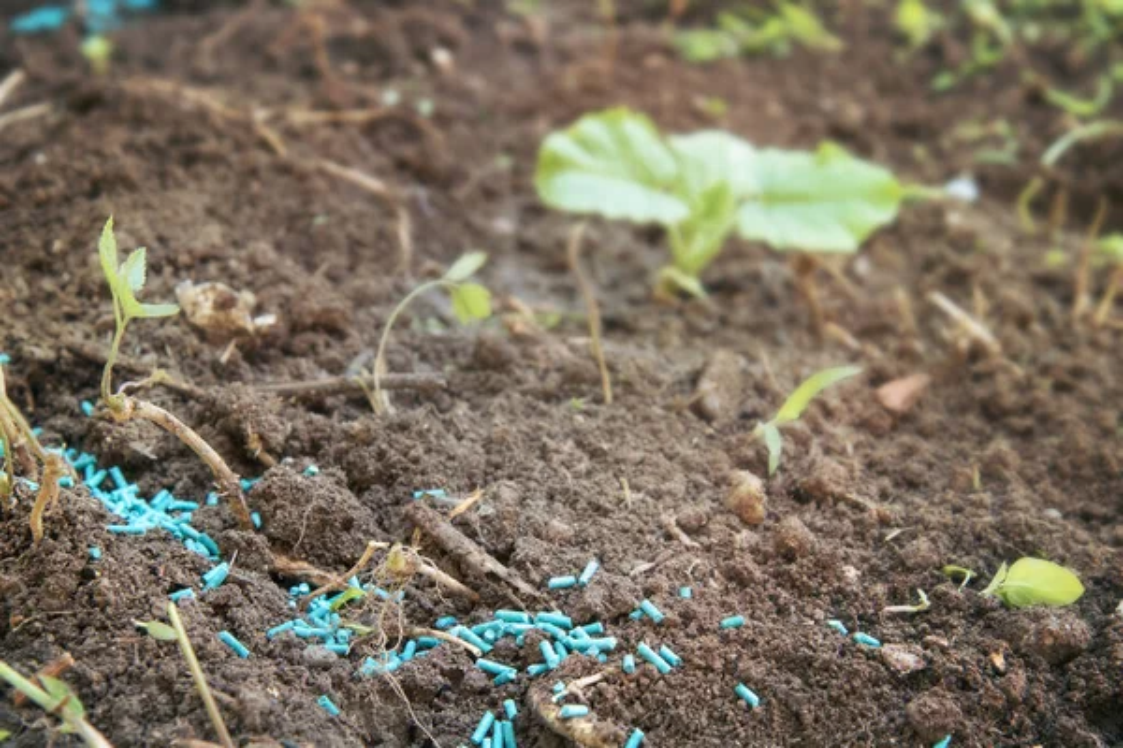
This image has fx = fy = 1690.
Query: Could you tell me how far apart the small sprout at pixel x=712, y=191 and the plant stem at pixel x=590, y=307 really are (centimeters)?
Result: 6.3 cm
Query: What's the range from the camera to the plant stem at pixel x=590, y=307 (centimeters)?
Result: 54.5 cm
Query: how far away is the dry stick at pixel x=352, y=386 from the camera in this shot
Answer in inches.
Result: 20.2 in
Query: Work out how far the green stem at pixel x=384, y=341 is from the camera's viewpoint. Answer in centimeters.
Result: 52.3 cm
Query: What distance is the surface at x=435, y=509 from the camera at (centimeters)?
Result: 47.7 cm
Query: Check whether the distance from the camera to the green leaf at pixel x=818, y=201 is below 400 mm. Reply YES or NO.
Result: NO
